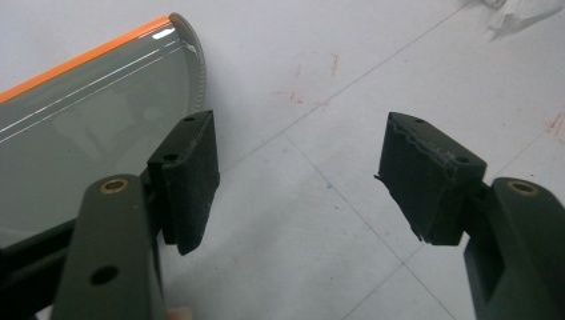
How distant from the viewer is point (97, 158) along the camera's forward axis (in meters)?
0.170

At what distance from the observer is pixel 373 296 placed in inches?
5.10

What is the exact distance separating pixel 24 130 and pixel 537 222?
250 millimetres

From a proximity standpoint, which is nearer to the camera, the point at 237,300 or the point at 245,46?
the point at 237,300

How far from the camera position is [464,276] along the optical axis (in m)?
0.131

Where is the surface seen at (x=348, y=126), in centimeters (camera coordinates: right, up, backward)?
(3.9, 2.0, -17.0)

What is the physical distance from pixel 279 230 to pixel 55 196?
0.416 feet

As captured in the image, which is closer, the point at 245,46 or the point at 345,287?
the point at 345,287

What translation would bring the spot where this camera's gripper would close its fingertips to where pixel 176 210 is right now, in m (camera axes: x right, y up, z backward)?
(-0.034, -0.018, 0.028)

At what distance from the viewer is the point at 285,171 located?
16.0cm

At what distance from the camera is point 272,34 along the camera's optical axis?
207 mm

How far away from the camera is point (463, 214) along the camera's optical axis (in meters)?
0.079

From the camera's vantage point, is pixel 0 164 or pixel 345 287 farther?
pixel 0 164

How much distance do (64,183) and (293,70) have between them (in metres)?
0.153

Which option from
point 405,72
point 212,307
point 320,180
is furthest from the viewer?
point 405,72

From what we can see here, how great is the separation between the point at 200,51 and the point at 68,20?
12.9 cm

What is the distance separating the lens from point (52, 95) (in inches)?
7.52

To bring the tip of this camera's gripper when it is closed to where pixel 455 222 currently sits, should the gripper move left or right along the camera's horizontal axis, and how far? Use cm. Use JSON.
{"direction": "right", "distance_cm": 4.4}

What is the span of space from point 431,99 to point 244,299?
15.3cm

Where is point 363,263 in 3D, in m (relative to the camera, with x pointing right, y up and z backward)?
(0.038, -0.049, -0.136)

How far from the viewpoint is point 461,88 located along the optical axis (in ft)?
0.576

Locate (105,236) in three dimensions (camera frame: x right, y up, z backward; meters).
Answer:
(-0.037, -0.016, -0.060)

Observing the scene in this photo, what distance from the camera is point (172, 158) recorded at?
0.081 m

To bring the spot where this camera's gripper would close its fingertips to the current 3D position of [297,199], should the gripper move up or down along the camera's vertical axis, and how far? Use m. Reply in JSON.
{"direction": "down", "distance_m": 0.025}

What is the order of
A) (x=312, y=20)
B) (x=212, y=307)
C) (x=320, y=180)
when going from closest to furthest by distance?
(x=212, y=307), (x=320, y=180), (x=312, y=20)

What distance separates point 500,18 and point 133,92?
0.828ft

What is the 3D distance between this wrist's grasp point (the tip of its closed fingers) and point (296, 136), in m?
0.062
